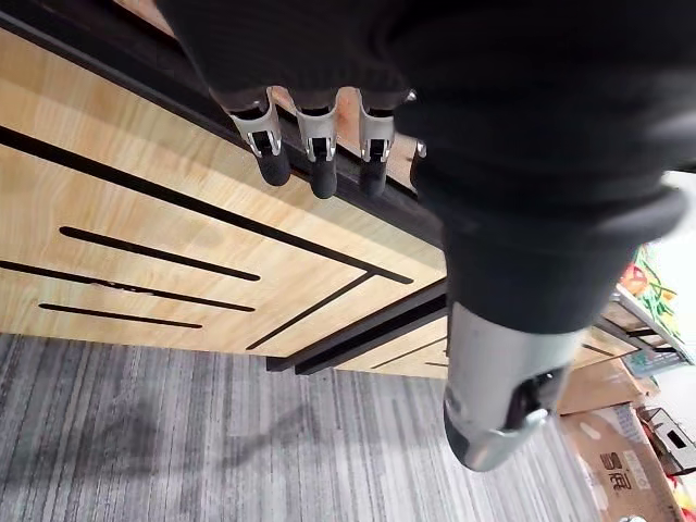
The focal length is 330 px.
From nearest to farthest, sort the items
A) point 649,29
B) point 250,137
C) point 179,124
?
point 649,29 < point 250,137 < point 179,124

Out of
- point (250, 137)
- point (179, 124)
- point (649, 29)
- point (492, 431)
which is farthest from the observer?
point (179, 124)

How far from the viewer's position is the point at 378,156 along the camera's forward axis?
169 mm

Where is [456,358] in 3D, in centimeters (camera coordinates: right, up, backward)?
(2.7, -2.4, -9.1)

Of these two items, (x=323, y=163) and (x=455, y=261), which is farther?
(x=323, y=163)

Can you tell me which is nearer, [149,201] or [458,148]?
[458,148]

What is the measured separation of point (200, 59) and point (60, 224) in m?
0.33

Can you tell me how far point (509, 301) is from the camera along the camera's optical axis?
0.230 ft

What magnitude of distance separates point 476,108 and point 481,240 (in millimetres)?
24

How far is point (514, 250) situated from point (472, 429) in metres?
0.06

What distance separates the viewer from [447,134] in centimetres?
6.0

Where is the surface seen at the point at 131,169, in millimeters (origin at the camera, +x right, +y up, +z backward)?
(-182, 82, -265)

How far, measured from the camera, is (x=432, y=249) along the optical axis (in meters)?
0.46

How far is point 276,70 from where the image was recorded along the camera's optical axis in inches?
2.94

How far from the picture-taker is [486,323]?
3.03 inches

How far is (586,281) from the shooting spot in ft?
0.20

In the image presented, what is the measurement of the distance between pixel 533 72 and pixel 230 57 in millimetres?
63

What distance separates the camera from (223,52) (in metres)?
0.07

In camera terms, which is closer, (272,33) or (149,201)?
(272,33)

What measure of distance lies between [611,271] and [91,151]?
32.1 centimetres

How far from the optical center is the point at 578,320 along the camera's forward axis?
6.9 cm

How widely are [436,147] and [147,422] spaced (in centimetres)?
80.8

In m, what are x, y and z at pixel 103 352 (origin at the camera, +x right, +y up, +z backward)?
(-0.509, -0.165, -0.660)
